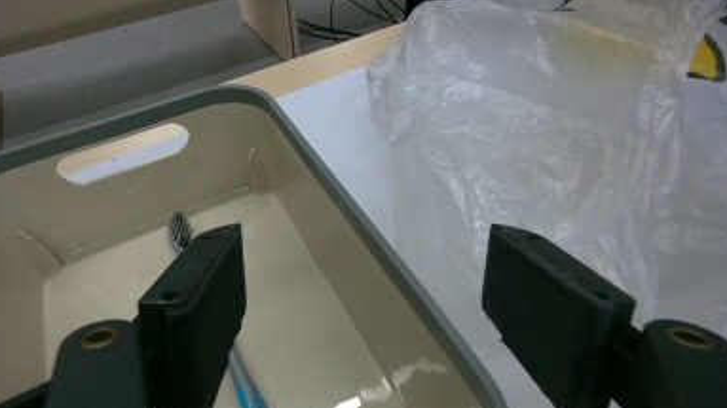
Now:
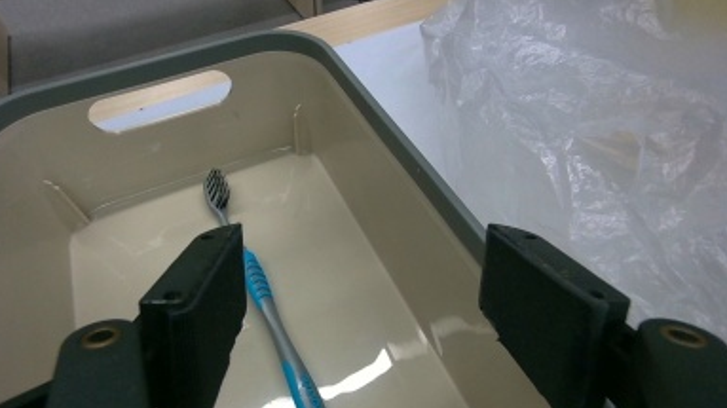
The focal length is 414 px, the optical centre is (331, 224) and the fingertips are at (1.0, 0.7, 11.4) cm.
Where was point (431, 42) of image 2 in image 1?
[373, 84]
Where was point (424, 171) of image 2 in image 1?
[347, 204]
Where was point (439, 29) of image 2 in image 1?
[381, 71]
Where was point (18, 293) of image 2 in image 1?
out of view
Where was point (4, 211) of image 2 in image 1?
out of view
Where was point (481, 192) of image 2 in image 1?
[411, 219]
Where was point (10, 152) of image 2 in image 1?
out of view
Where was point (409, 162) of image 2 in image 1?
[336, 197]
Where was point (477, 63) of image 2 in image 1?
[409, 102]
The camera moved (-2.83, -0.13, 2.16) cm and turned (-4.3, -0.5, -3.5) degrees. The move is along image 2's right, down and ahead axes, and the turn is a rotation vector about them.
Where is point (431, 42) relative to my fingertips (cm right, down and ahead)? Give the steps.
Same point in image 1: (373, 84)
Lens distortion: small
Corrected for the turn = (373, 84) rotated by (4.3, 0.5, 3.5) degrees = (388, 51)
Parallax in x = 388 - 431 = -43 px
Pixels from centre = 388 - 331 = 57 px
Depth = (focal length * move right - pixels from centre * move ahead) / parallax = (414 * (-2.83) - 57 * 2.16) / (-43) = (-1171.62 - 123.12) / (-43) = -1294.74 / (-43) = 30.1 cm
Right of the camera = (x - centre x) * depth / focal length = (431 - 331) * 30.1 / 414 = 7.3 cm
Down from the camera = (y - centre y) * depth / focal length = (42 - 224) * 30.1 / 414 = -13.2 cm
From the fingertips = (right, down, depth) - fingertips = (7.3, -13.2, 30.1) - (1.0, 0.7, 11.4) = (6.3, -13.9, 18.7) cm
Between the fingers? no
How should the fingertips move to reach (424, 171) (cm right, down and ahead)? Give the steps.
Same point in image 1: (347, 204)
Lens distortion: small
Corrected for the turn = (347, 204) rotated by (4.3, 0.5, 3.5) degrees = (353, 174)
Parallax in x = 353 - 424 = -71 px
Pixels from centre = 353 - 331 = 22 px
Depth = (focal length * move right - pixels from centre * move ahead) / parallax = (414 * (-2.83) - 22 * 2.16) / (-71) = (-1171.62 - 47.52) / (-71) = -1219.14 / (-71) = 17.2 cm
Right of the camera = (x - centre x) * depth / focal length = (424 - 331) * 17.2 / 414 = 3.9 cm
Down from the camera = (y - centre y) * depth / focal length = (171 - 224) * 17.2 / 414 = -2.2 cm
From the fingertips = (right, down, depth) - fingertips = (3.9, -2.2, 17.2) - (1.0, 0.7, 11.4) = (2.9, -2.9, 5.8) cm
Between the fingers? no
